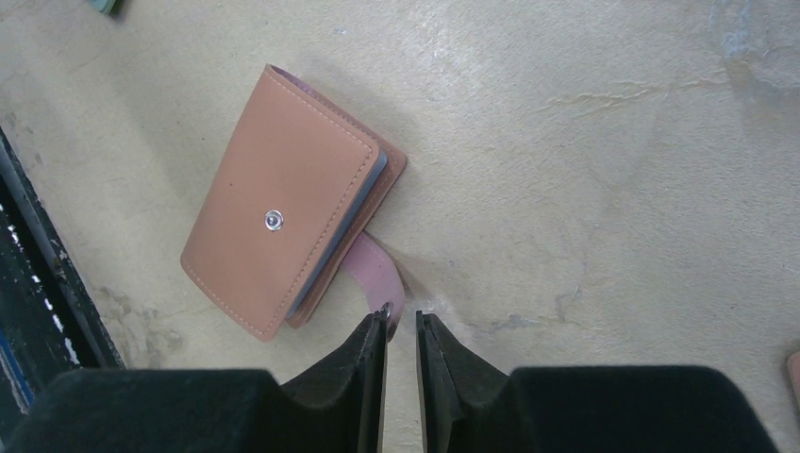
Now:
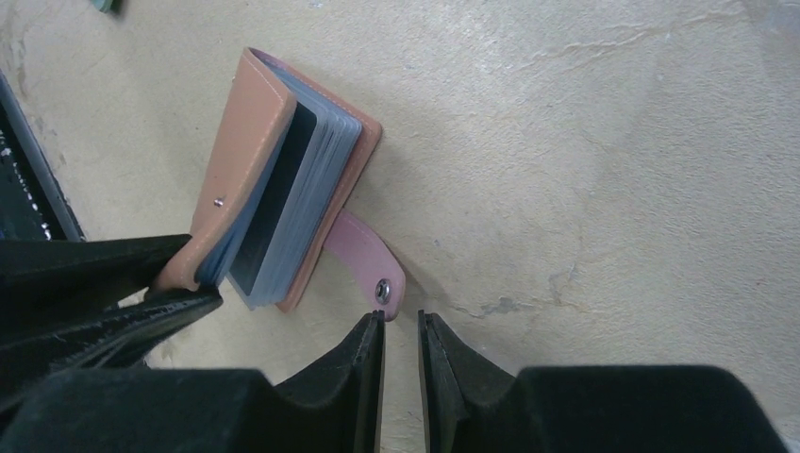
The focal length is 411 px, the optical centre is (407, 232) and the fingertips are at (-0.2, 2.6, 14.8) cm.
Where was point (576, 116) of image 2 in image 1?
[586, 157]
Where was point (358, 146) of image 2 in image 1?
[385, 172]
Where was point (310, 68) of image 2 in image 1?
[331, 91]
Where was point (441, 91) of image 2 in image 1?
[462, 124]
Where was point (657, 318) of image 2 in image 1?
[648, 335]
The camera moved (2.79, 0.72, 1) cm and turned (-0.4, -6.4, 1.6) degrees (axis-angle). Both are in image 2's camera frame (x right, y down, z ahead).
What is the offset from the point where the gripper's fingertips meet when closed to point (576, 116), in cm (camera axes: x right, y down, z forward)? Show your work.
In image 1: (586, 157)
Lens distortion: small
With the camera's turn undone = (586, 157) rotated by (0.4, 6.4, -1.6) degrees = (642, 144)
Parallax in x = 642 − 576 = 66 px
Pixels from centre = 642 − 407 = 235 px
Depth = (focal length × move right − pixels from centre × move ahead) ÷ parallax = (411 × 2.79 − 235 × 1) ÷ 66 = (1146.69 − 235) ÷ 66 = 911.69 ÷ 66 = 13.8 cm
Right of the camera = (x − centre x) × depth ÷ focal length = (576 − 407) × 13.8 ÷ 411 = 5.7 cm
Down from the camera = (y − centre y) × depth ÷ focal length = (116 − 232) × 13.8 ÷ 411 = -3.9 cm
Offset = (right, down, depth) − fingertips = (5.7, -3.9, 13.8) − (-0.2, 2.6, 14.8) = (5.9, -6.5, -1.0) cm
Would closing now pinch that exact spot? no
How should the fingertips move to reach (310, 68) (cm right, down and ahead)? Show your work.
In image 1: (331, 91)
Lens distortion: small
With the camera's turn undone = (331, 91) rotated by (0.4, 6.4, -1.6) degrees = (374, 91)
Parallax in x = 374 − 310 = 64 px
Pixels from centre = 374 − 407 = -33 px
Depth = (focal length × move right − pixels from centre × move ahead) ÷ parallax = (411 × 2.79 − (-33) × 1) ÷ 64 = (1146.69 − (-33)) ÷ 64 = 1179.69 ÷ 64 = 18.4 cm
Right of the camera = (x − centre x) × depth ÷ focal length = (310 − 407) × 18.4 ÷ 411 = -4.3 cm
Down from the camera = (y − centre y) × depth ÷ focal length = (68 − 232) × 18.4 ÷ 411 = -7.3 cm
Offset = (right, down, depth) − fingertips = (-4.3, -7.3, 18.4) − (-0.2, 2.6, 14.8) = (-4.1, -9.9, 3.6) cm
Would closing now pinch that exact spot? no
